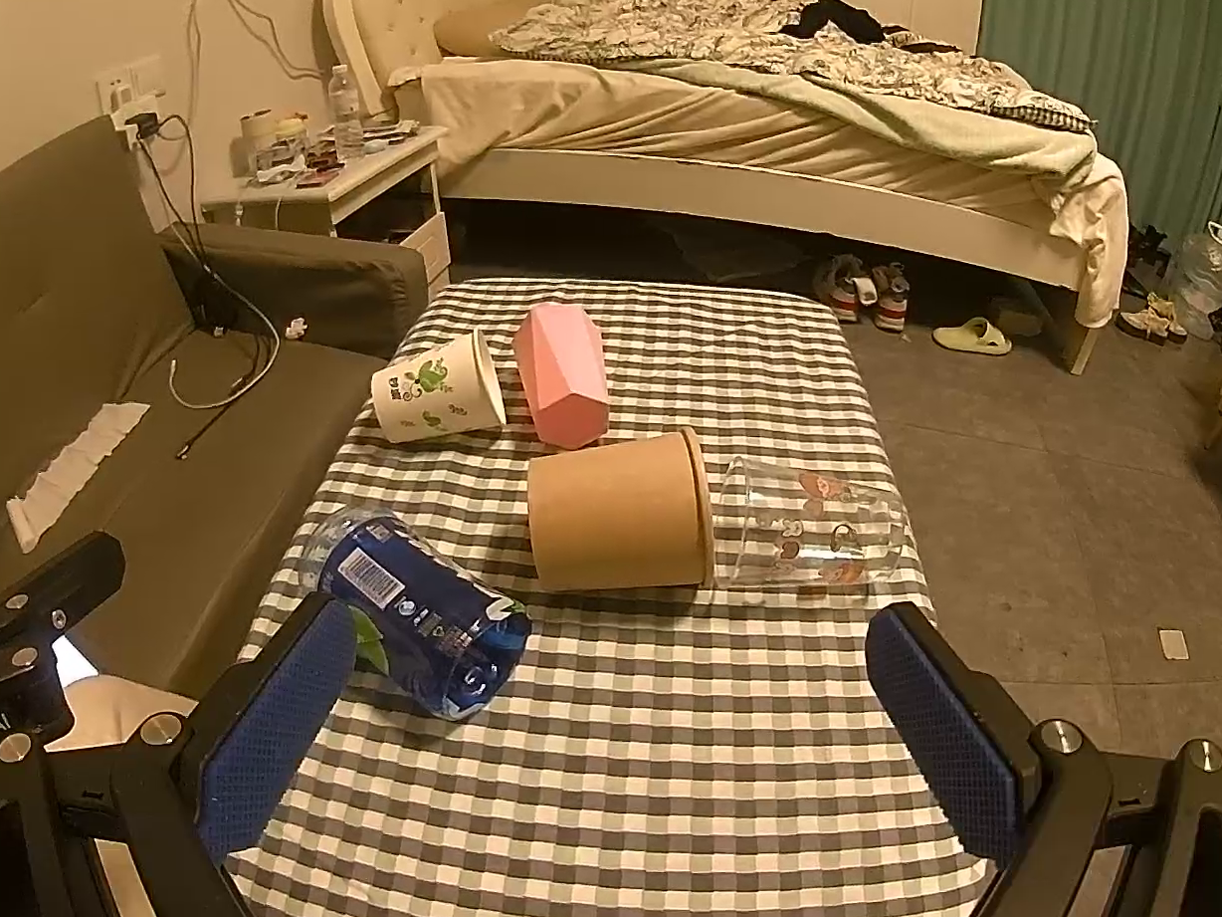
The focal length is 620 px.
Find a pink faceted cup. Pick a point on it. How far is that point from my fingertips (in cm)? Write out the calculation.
Where the fingertips would meet: pixel (620, 591), depth ≈ 12.9 cm
Pink faceted cup: pixel (562, 376), depth ≈ 40.1 cm
Forward = object depth − fingertip depth = 40.1 − 12.9 = 27.2 cm
Right of the fingertips ≈ -3.5 cm
Down from the fingertips ≈ -6.6 cm
Distance = √(forward² + right² + down²) = √(27.2² + (-3.5)² + (-6.6)²) = 28.2 cm
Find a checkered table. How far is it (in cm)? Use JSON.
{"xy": [643, 762], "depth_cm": 25.9}
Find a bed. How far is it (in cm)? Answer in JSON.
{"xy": [764, 122], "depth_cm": 124.8}
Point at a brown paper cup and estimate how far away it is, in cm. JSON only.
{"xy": [614, 525], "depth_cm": 29.2}
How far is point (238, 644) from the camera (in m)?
0.559
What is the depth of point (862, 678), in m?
0.288
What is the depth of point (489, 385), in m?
0.400
